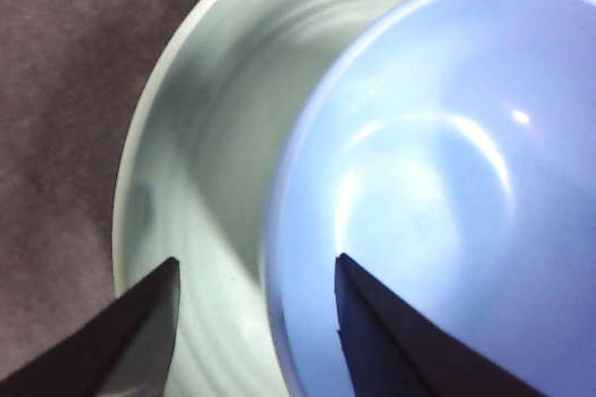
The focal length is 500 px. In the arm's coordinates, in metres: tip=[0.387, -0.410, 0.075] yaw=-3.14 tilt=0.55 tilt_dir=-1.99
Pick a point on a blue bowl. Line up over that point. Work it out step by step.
Blue bowl: at (443, 160)
Where the gripper would land: (263, 270)
Error right in the image ~ 0.069 m
Error up in the image ~ 0.032 m
Image right, in the arm's axes = (cos(yaw), sin(yaw)) = (cos(-3.14), sin(-3.14)) = (-1.000, -0.002)
Image up, in the arm's axes = (-sin(yaw), cos(yaw)) = (0.002, -1.000)
Move = error right * image right + error up * image up = 0.069 * (-1.000, -0.002) + 0.032 * (0.002, -1.000) = (-0.069, -0.032) m
Goal = tip + move = (0.387, -0.410) + (-0.069, -0.032) = (0.318, -0.442) m
Length of the move = sqrt((-0.069)**2 + (-0.032)**2) = 0.076 m
Lined up already (within 0.02 m)? 0.076 >= 0.02, so no
